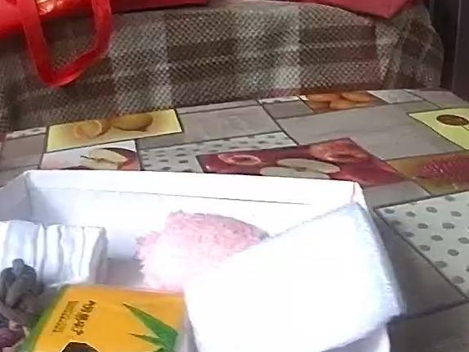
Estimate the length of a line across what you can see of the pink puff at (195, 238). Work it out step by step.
Physical size ≈ 5.6 cm
Endpoints: (141, 272), (232, 217)
Size in pixels = √((232 - 141)² + (272 - 217)²) = 106 px
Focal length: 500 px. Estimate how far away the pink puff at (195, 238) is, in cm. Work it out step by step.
Distance from the camera = focal length × physical size / size in pixels = 500 × 5.6 / 106 = 26.4 cm
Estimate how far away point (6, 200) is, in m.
0.31
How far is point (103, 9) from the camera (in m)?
0.58
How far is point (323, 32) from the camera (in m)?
0.72
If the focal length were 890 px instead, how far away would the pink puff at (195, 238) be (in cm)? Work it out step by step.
Distance from the camera = focal length × physical size / size in pixels = 890 × 5.6 / 106 = 47.0 cm
